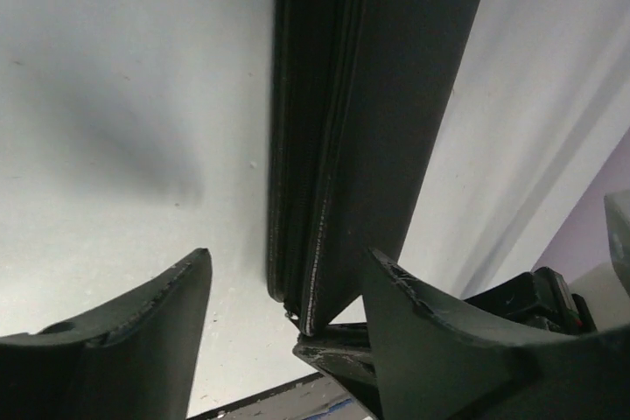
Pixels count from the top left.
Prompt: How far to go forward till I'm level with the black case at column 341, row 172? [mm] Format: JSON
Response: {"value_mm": 34}

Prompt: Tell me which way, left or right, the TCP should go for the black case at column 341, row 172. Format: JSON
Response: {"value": "right"}

